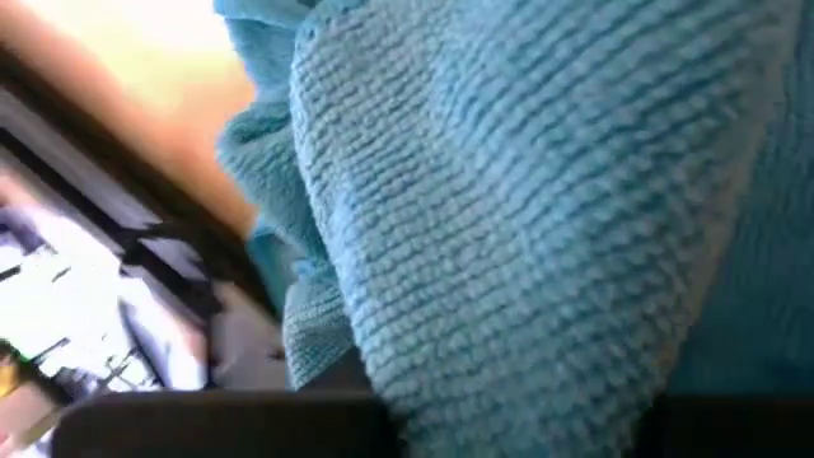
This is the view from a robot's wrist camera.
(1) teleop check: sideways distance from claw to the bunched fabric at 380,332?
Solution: About 0.014 m left, I think.
